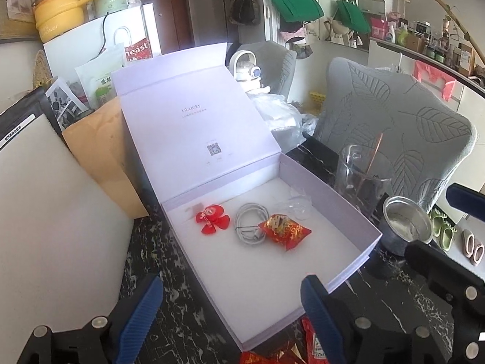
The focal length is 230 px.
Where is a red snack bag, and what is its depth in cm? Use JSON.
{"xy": [280, 227], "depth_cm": 30.6}
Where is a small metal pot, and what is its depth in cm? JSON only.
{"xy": [404, 224], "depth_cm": 30.3}
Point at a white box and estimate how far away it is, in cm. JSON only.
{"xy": [182, 103], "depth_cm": 35.3}
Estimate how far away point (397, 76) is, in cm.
39.1
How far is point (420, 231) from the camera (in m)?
0.271
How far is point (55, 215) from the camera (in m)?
0.209
